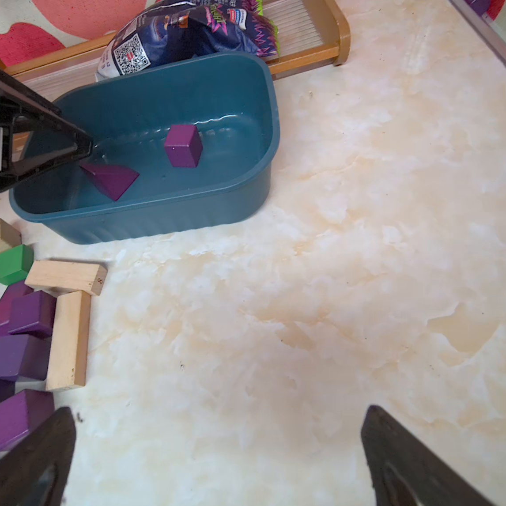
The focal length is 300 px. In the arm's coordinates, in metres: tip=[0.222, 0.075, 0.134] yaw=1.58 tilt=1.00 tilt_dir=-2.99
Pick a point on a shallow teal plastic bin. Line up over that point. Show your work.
Shallow teal plastic bin: at (156, 220)
Going straight down, the gripper lands at: (256, 432)
Gap right in the picture ≈ -0.077 m
Gap up in the picture ≈ 0.151 m
Picture right, in the arm's axes = (cos(yaw), sin(yaw)) = (cos(1.58), sin(1.58)) = (-0.009, 1.000)
Picture up, in the arm's axes = (-sin(yaw), cos(yaw)) = (-1.000, -0.009)
Move = gap right × picture right + gap up × picture up = -0.077 × (-0.009, 1.000) + 0.151 × (-1.000, -0.009) = (-0.150, -0.078) m
Target = tip + move = (0.222, 0.075) + (-0.150, -0.078) = (0.072, -0.003) m
Distance to move = √((-0.150)² + (-0.078)²) = 0.169 m
Lined up to begin with (within 0.02 m)? 0.169 ≥ 0.02, so no
